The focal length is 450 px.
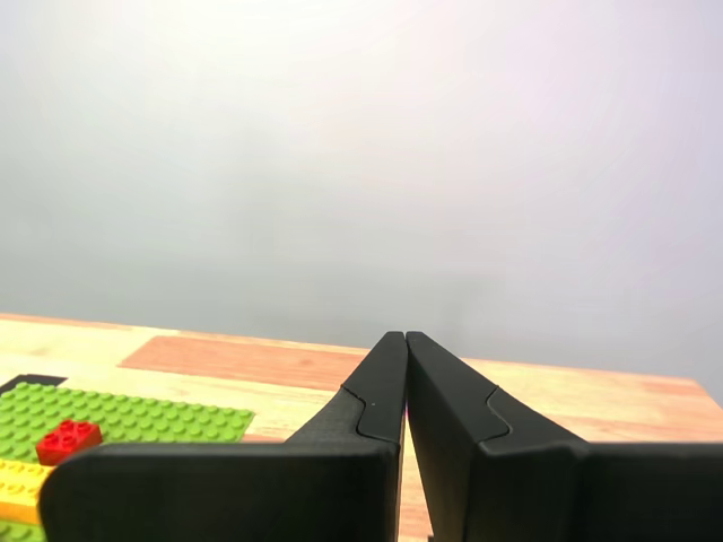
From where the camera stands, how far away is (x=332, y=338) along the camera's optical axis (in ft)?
3.64

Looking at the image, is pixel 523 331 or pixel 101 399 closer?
pixel 101 399

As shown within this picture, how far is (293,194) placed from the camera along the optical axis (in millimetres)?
995

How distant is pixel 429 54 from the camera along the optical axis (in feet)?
2.86

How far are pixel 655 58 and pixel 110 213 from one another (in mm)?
1199

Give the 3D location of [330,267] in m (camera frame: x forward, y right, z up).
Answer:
(1.044, -0.090, 0.009)

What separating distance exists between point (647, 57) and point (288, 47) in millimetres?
687

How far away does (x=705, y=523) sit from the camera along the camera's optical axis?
0.04m

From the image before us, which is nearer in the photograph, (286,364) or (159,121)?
(286,364)

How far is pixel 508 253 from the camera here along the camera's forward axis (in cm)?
97.4

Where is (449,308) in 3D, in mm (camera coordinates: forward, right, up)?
(1040, 186, -88)

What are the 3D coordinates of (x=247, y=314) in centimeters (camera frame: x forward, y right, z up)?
(111.3, -30.2, -10.9)

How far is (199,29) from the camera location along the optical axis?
90.4cm

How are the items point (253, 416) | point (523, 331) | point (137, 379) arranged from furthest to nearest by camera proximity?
1. point (523, 331)
2. point (137, 379)
3. point (253, 416)

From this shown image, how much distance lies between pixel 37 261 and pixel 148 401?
3.048 feet

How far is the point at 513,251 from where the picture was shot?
0.97 m

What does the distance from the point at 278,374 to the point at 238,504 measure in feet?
1.58

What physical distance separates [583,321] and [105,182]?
1141 mm

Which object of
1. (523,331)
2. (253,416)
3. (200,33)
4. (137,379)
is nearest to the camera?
(253,416)

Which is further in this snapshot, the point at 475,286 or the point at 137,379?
the point at 475,286

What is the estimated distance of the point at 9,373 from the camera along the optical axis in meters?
0.49

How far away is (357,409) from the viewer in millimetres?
66

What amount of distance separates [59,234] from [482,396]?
1283 mm
